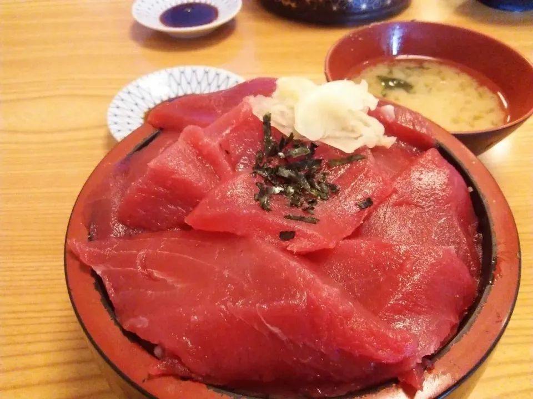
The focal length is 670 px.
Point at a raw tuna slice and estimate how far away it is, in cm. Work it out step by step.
Pixel: (270, 224)
Edge pixels: (187, 222), (388, 194)
Apparent span = √((388 - 187)² + (222 - 194)²) = 203 px
Real span ≈ 8.2 cm
Depth = focal length · real span / apparent span = 670 · 8.2 / 203 = 27.1 cm
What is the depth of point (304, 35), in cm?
50.1
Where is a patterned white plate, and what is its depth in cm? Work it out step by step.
Pixel: (162, 91)
Edge pixels: (107, 116), (237, 75)
Apparent span = √((237 - 107)² + (116 - 75)²) = 136 px
Real span ≈ 8.9 cm
Depth = focal length · real span / apparent span = 670 · 8.9 / 136 = 43.8 cm
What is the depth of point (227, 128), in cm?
29.1
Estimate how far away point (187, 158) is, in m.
0.281
